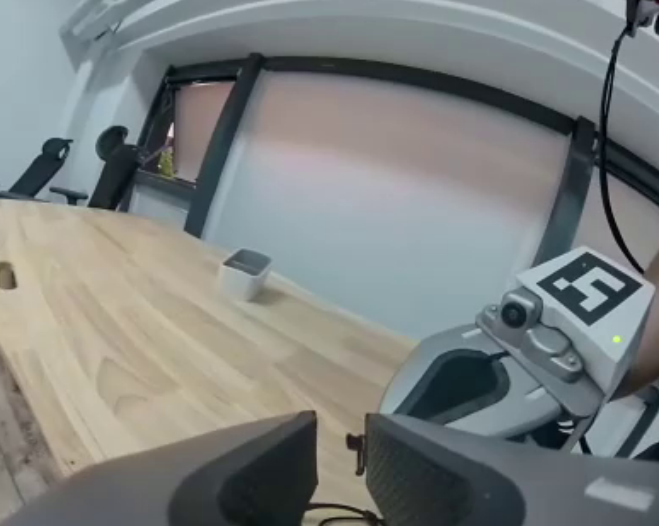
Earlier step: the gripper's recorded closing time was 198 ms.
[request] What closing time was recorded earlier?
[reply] 198 ms
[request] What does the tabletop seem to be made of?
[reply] light wood
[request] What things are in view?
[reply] A table, a small white container, dark chairs, windows with blinds, gripper jaws, and another handheld device with a camera and a black-and-white marker.
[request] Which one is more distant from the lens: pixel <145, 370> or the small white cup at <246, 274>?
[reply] The small white cup at <246, 274>.
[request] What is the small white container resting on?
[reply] the table
